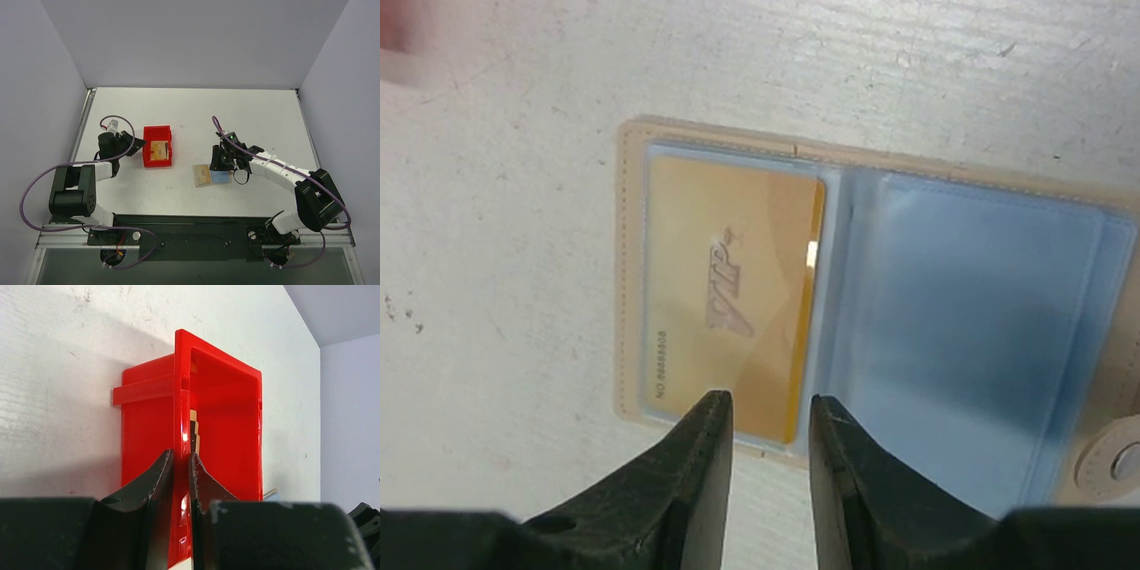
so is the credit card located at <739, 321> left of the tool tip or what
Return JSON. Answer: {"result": true}
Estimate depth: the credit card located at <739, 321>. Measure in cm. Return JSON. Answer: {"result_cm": 20.4}
